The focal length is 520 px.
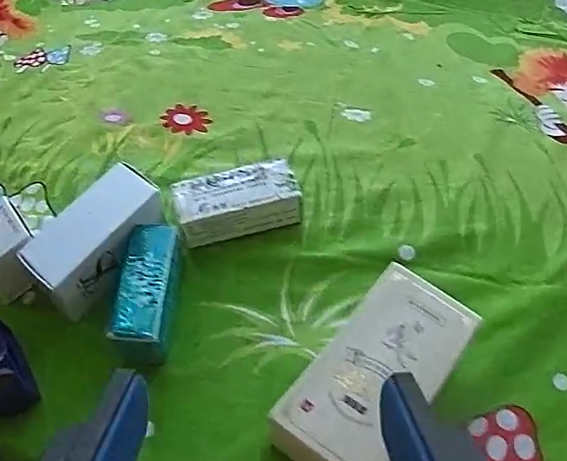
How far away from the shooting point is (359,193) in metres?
0.332

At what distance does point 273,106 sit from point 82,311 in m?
0.206

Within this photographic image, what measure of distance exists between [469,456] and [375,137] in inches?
11.89

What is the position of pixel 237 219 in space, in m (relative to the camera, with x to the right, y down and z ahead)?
(-0.027, -0.006, 0.303)

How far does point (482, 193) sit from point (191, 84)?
24.0 cm

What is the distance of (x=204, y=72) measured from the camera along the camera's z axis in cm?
41.4

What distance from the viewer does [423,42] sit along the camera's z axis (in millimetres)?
441

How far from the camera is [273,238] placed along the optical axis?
1.029ft

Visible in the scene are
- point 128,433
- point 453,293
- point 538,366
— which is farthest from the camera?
point 453,293

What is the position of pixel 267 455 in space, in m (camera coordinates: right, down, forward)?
(-0.008, 0.111, 0.239)

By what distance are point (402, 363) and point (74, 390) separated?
174 millimetres

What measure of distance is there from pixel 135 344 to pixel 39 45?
0.364 metres

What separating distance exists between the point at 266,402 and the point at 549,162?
268 millimetres

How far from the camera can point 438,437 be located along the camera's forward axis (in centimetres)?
8.9

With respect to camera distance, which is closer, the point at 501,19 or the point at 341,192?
the point at 341,192

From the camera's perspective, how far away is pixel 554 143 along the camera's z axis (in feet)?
1.191

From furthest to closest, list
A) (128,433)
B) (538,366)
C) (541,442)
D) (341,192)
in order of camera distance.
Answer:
1. (341,192)
2. (538,366)
3. (541,442)
4. (128,433)

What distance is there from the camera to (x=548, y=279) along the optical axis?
0.293 metres

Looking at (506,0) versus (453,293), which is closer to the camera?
(453,293)

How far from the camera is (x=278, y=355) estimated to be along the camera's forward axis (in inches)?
10.66

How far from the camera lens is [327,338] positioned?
27.5cm

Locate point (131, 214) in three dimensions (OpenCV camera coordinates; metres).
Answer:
(-0.083, -0.009, 0.276)

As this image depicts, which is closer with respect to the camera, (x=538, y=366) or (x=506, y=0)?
(x=538, y=366)
